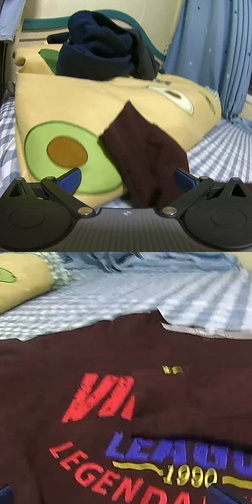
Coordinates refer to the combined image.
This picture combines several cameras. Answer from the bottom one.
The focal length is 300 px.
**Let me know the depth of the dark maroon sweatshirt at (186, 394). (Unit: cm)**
29.3cm or so.

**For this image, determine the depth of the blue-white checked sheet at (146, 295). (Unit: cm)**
Roughly 77.8cm.

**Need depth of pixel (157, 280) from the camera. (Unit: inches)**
The depth is 39.1in.

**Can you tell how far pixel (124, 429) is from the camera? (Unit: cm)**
I'd estimate 26.2cm.

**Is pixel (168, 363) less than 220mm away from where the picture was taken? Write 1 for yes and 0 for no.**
0

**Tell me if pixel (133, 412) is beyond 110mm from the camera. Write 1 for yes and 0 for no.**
1

